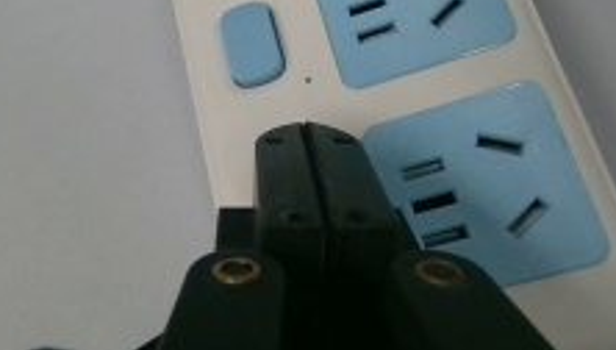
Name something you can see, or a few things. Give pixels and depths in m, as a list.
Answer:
- power strip (403, 20): 0.121 m

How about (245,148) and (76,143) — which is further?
(76,143)

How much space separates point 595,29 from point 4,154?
158 millimetres

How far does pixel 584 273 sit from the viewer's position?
0.349 ft

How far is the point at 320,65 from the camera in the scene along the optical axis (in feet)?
0.401

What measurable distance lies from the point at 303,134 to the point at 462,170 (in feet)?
0.110

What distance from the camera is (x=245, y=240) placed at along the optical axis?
0.271ft

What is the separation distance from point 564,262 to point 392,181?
31 millimetres

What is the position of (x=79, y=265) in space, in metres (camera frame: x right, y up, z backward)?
(-0.060, -0.024, -0.154)

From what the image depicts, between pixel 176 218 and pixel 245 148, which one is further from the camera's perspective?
pixel 176 218

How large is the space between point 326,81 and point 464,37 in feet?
0.091

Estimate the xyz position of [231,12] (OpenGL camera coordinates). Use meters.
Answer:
(-0.017, 0.035, -0.127)

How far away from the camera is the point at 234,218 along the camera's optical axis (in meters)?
0.087

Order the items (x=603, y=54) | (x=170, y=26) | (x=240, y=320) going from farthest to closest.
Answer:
(x=170, y=26), (x=603, y=54), (x=240, y=320)

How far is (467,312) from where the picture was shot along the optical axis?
0.211 feet

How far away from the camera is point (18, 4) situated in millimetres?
177

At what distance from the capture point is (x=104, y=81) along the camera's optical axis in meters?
0.165

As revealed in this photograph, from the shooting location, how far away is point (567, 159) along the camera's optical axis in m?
0.110
